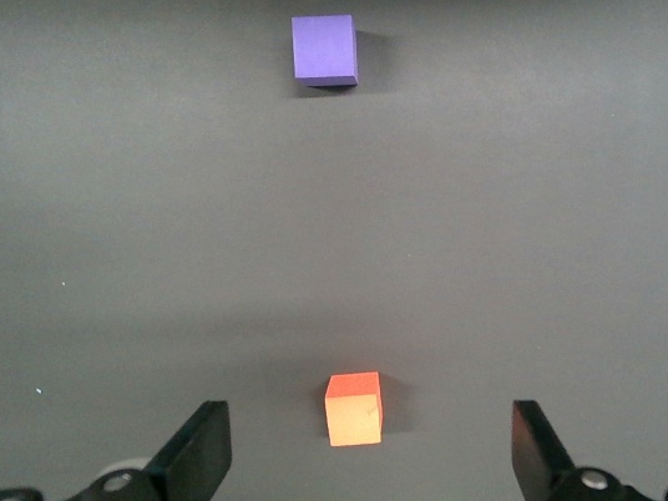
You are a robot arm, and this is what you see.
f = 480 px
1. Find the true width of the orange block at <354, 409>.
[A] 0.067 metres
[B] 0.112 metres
A
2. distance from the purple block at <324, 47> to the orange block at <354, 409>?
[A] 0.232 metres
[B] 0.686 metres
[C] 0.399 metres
C
